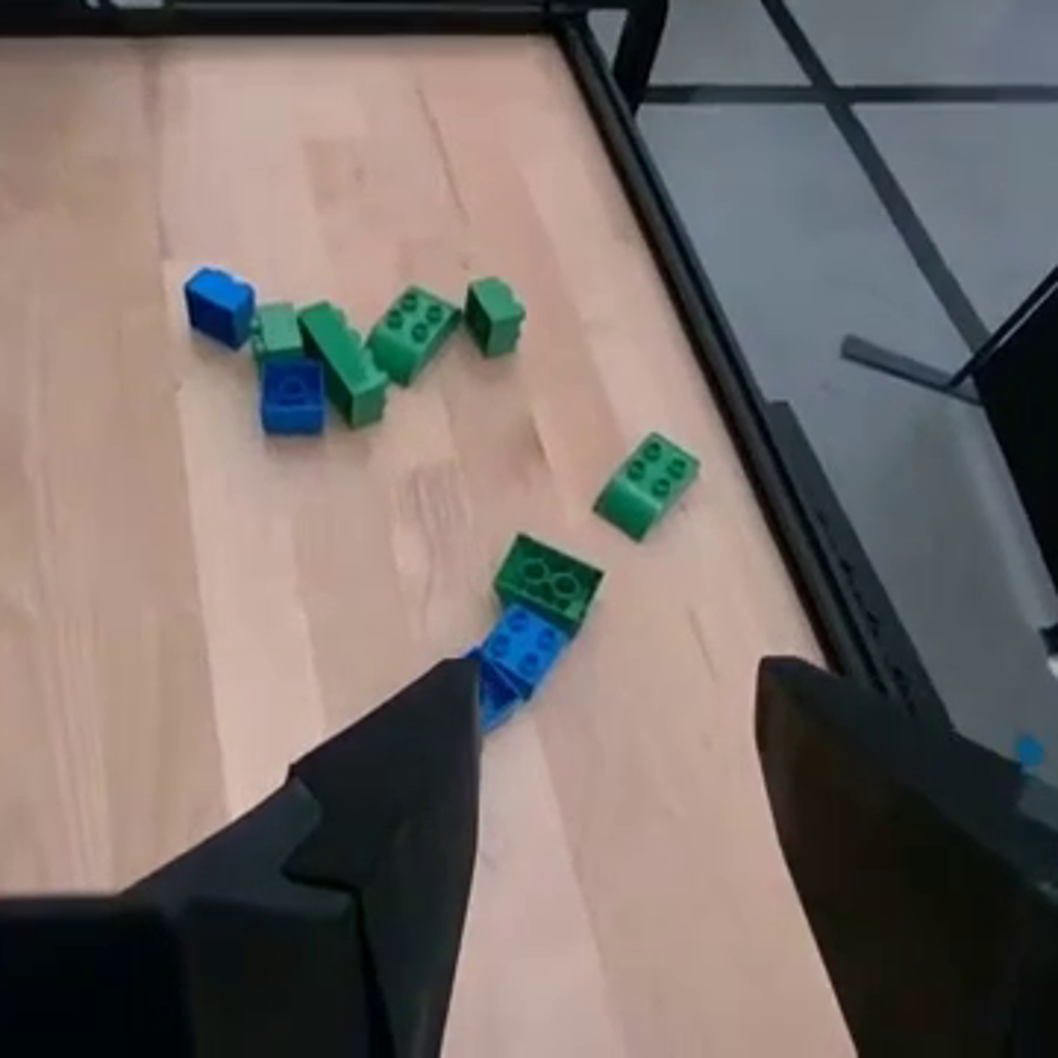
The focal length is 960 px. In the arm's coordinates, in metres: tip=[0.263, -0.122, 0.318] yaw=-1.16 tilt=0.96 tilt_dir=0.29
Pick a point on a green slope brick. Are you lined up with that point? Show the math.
Green slope brick: pixel (498, 312)
Where the gripper would land if it went straight down: (421, 1036)
Error right in the picture ≈ 0.017 m
Error up in the picture ≈ 0.356 m
Picture right, in the arm's axes = (cos(yaw), sin(yaw)) = (cos(-1.16), sin(-1.16)) = (0.399, -0.917)
Picture up, in the arm's axes = (-sin(yaw), cos(yaw)) = (0.917, 0.399)
Move = error right × picture right + error up × picture up = 0.017 × (0.399, -0.917) + 0.356 × (0.917, 0.399) = (0.333, 0.126) m
Target = tip + move = (0.263, -0.122) + (0.333, 0.126) = (0.596, 0.004) m
Length of the move = √(0.333² + 0.126²) = 0.356 m
Lined up (within 0.02 m)? 0.356 ≥ 0.02, so no
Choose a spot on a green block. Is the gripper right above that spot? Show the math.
Green block: pixel (653, 474)
Where the gripper would land if it went straight down: (421, 1036)
Error right in the picture ≈ 0.106 m
Error up in the picture ≈ 0.268 m
Picture right, in the arm's axes = (cos(yaw), sin(yaw)) = (cos(-1.16), sin(-1.16)) = (0.399, -0.917)
Picture up, in the arm's axes = (-sin(yaw), cos(yaw)) = (0.917, 0.399)
Move = error right × picture right + error up × picture up = 0.106 × (0.399, -0.917) + 0.268 × (0.917, 0.399) = (0.288, 0.010) m
Target = tip + move = (0.263, -0.122) + (0.288, 0.010) = (0.551, -0.112) m
Length of the move = √(0.288² + 0.010²) = 0.288 m
Lined up (within 0.02 m)? 0.288 ≥ 0.02, so no
